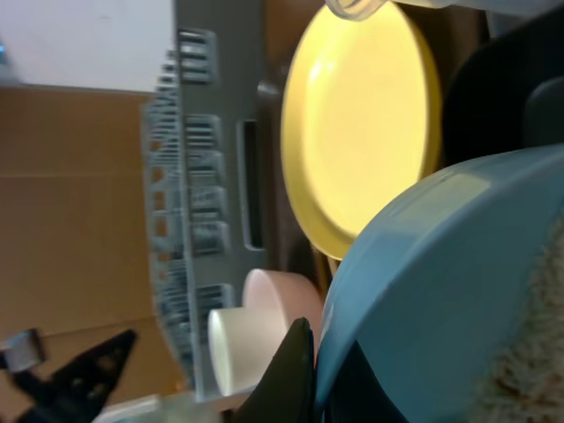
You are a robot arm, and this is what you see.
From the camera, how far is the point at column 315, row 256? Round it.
0.35 m
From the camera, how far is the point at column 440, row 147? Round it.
0.19 m
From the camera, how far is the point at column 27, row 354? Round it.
0.45 m
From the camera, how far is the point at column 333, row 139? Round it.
0.31 m
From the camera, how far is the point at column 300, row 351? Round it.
0.08 m
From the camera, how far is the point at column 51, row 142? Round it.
1.01 m
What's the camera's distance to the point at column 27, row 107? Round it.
1.00 m
